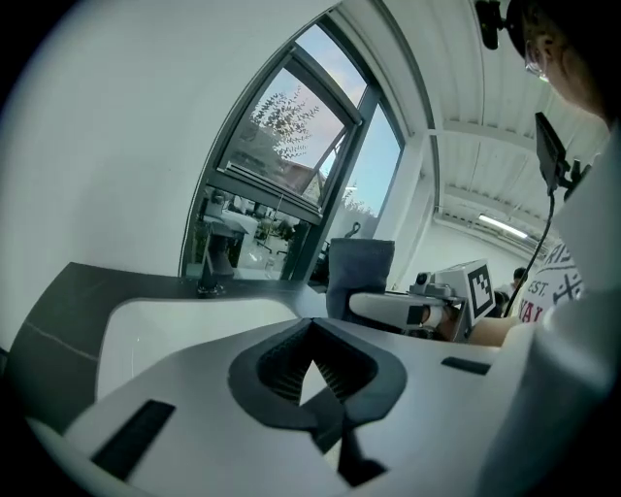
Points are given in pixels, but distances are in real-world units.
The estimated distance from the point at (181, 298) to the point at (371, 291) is 40.9 centimetres.
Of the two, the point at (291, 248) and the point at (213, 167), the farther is the point at (291, 248).
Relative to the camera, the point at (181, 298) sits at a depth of 28.0 centimetres.
